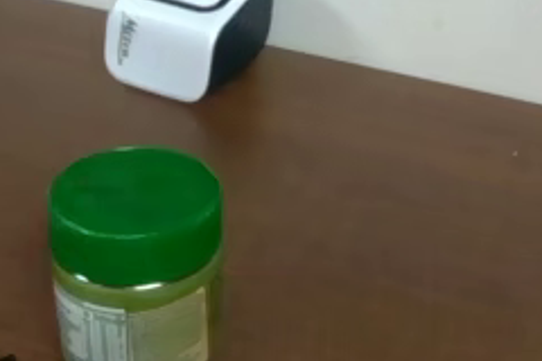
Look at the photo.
Q1. Planning a pinch grasp on the smooth green lid: how wide is it, in cm? Return JSON.
A1. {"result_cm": 6.1}

Q2. camera to the smooth green lid distance pls
(Unit: cm) Return JSON.
A2. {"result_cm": 28.3}

